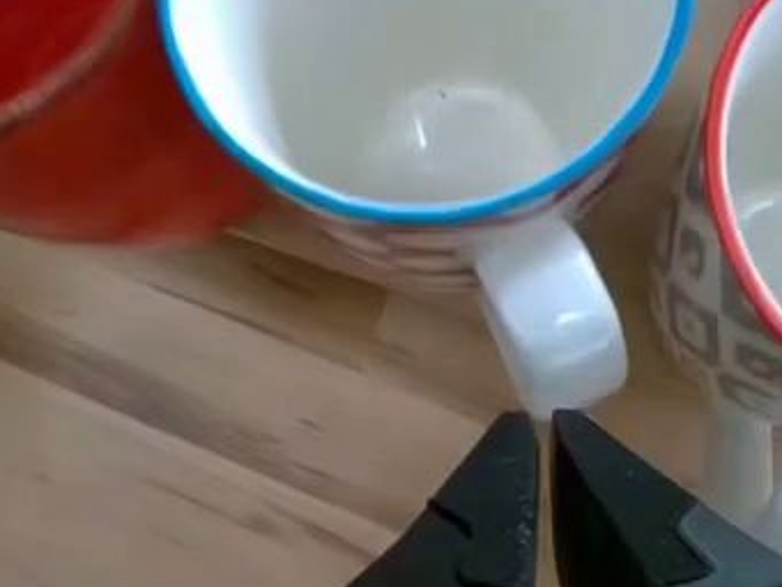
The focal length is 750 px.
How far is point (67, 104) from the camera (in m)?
0.119
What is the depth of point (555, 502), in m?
0.094
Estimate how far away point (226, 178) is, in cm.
17.2
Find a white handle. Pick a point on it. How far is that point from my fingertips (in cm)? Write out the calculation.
Where the fingertips would meet: at (546, 443), depth: about 10.9 cm
White handle: at (543, 300), depth: about 12.0 cm
Forward = object depth - fingertip depth = 12.0 - 10.9 = 1.1 cm
Right of the fingertips: about 0.1 cm
Down from the fingertips: about -2.1 cm
Distance = sqrt(forward^2 + right^2 + down^2) = sqrt(1.1^2 + 0.1^2 + (-2.1)^2) = 2.4 cm
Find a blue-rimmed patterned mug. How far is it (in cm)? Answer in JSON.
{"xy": [417, 130], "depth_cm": 21.3}
